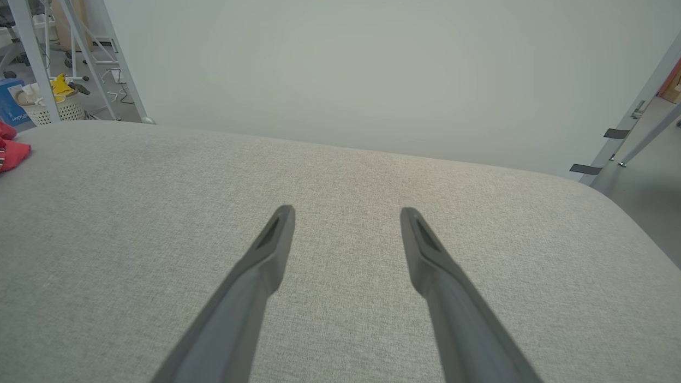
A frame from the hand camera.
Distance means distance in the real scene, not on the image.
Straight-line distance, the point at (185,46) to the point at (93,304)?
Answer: 62.1 cm.
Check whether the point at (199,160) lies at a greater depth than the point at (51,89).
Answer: No.
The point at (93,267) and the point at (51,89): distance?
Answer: 121.0 cm.
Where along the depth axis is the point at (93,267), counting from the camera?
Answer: 23.9 cm.
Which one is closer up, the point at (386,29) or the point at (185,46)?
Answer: The point at (386,29).
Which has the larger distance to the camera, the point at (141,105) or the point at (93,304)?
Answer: The point at (141,105).
